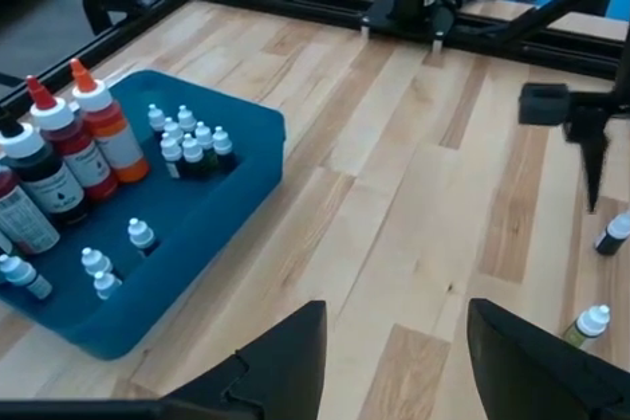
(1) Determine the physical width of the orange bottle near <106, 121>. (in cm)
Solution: 3.3 cm
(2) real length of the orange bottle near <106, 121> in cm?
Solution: 11.7 cm
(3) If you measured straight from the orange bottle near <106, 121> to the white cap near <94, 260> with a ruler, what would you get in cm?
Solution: 13.7 cm
